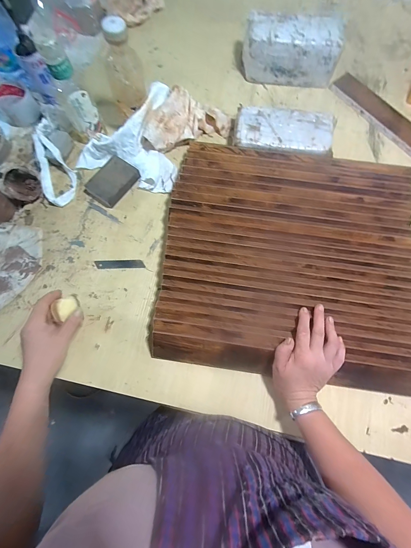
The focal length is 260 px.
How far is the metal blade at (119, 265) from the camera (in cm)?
52.4
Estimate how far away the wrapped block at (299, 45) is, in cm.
62.4
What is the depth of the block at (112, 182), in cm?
56.6
